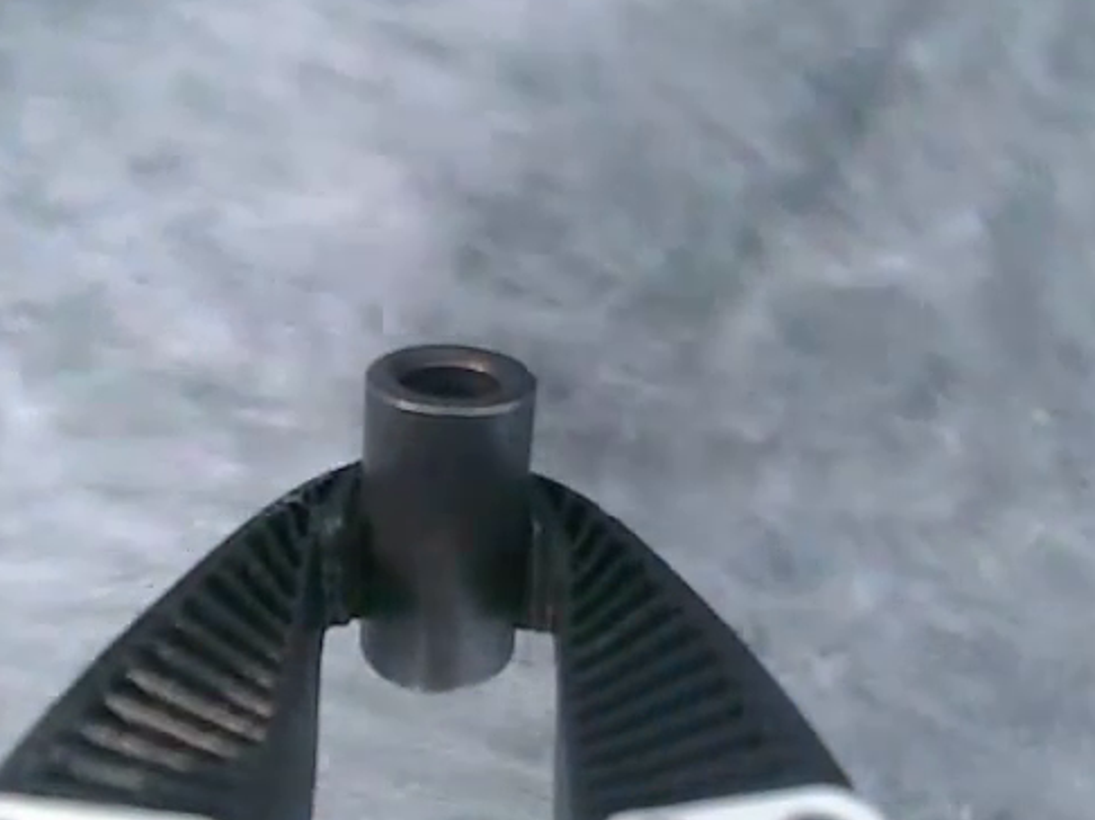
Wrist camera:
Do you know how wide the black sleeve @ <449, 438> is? The span of the black sleeve @ <449, 438> from edge to edge is 0.019m.
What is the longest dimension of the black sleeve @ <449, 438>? The true length of the black sleeve @ <449, 438>, not its pixel size, is 0.039m.
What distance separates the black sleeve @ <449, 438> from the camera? Measured from the camera, the black sleeve @ <449, 438> is 0.106m away.
